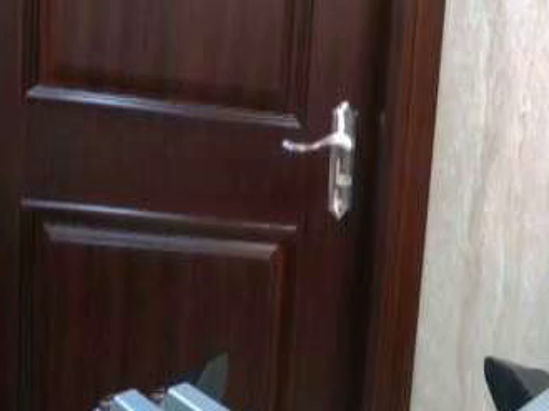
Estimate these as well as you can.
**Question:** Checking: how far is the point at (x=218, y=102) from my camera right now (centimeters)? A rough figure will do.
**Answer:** Roughly 89 centimeters

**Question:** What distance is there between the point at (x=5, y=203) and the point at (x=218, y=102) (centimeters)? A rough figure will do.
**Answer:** Roughly 36 centimeters

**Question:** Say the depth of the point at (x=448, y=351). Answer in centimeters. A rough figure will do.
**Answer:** Roughly 83 centimeters

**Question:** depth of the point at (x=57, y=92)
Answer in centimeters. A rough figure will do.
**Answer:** Roughly 89 centimeters

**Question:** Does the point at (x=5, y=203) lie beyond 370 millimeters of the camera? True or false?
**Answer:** True

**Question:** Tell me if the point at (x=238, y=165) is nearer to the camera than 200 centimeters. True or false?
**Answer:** True

